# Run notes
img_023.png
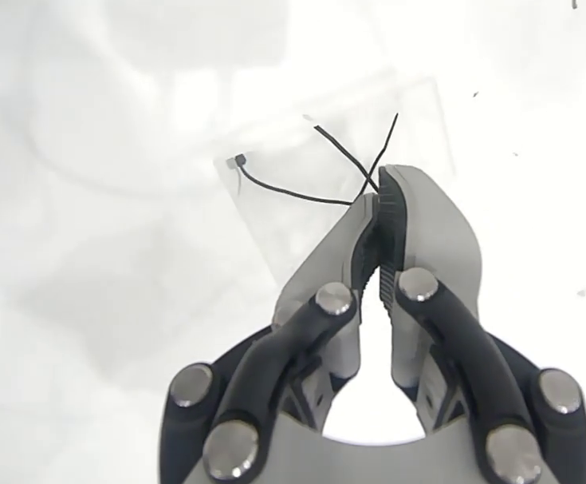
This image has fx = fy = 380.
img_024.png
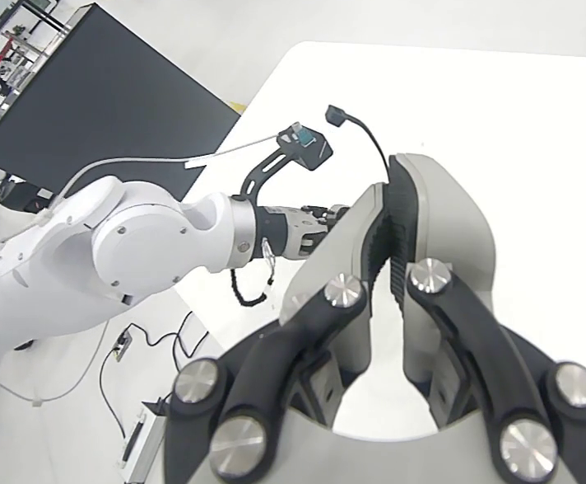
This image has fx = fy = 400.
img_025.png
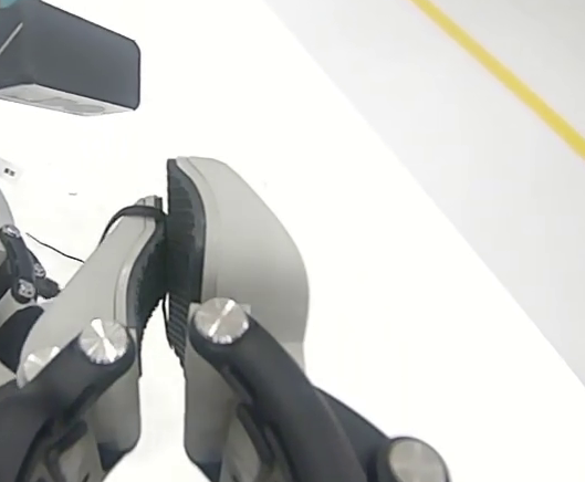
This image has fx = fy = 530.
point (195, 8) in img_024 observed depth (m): 4.35
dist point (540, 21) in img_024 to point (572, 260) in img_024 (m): 1.48
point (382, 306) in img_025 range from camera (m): 0.55
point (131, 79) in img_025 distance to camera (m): 0.21
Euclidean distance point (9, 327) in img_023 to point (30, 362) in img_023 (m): 0.02
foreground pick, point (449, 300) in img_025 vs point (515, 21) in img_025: point (449, 300) in img_025
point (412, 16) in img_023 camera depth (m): 0.16
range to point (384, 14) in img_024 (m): 2.01
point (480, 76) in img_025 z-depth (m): 2.35
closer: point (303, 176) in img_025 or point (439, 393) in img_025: point (439, 393) in img_025
